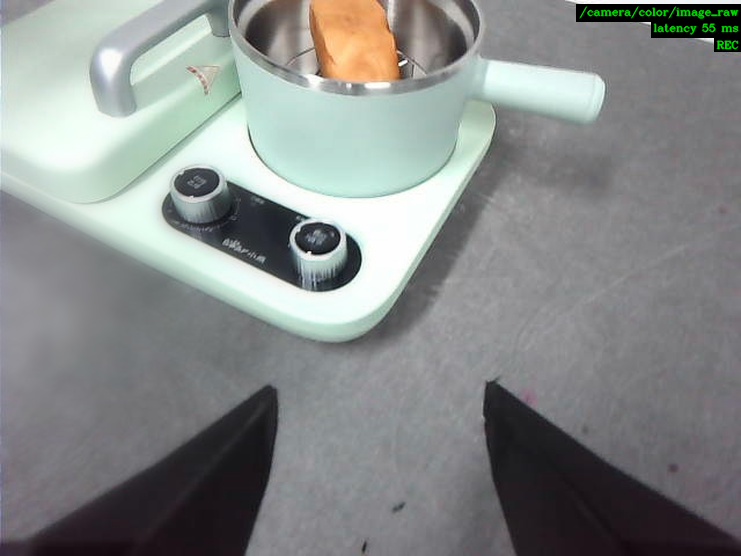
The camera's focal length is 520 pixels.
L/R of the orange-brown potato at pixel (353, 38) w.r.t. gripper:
Left
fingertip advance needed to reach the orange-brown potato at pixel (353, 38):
247 millimeters
